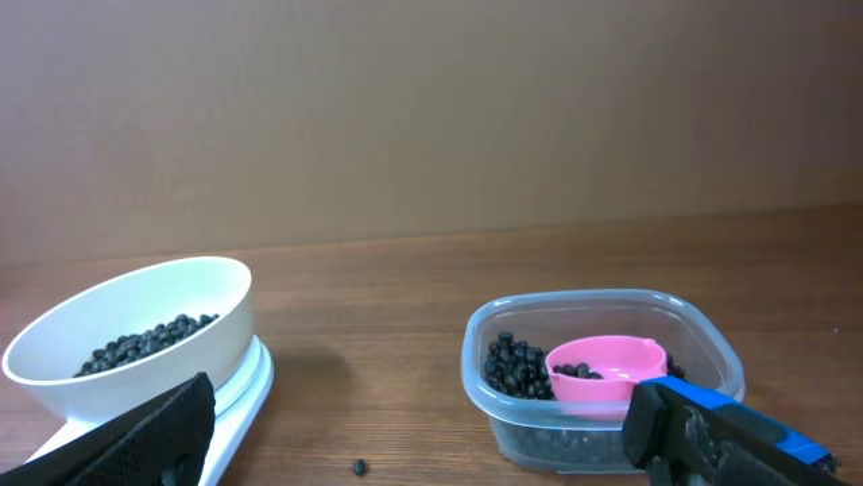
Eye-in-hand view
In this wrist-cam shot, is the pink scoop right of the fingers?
yes
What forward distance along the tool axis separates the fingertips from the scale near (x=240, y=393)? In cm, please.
18.7 cm from the fingertips.
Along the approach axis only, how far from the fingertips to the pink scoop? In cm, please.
About 17.2 cm.
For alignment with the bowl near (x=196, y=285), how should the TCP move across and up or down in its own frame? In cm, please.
The in-plane displacement from the gripper axis to the bowl near (x=196, y=285) amounts to 21.9 cm to the left and 13.6 cm down.
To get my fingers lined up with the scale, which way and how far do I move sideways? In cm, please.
14.7 cm to the left or so.
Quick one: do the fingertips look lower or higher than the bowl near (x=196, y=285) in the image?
The fingertips are lower in the image.
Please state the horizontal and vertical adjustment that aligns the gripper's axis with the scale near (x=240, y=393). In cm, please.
Shift 14.7 cm to the left and 17.7 cm down.
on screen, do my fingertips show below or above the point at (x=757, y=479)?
The fingertips appear above the point at (x=757, y=479) in the photo.
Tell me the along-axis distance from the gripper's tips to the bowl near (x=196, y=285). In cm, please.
Roughly 28.2 cm.
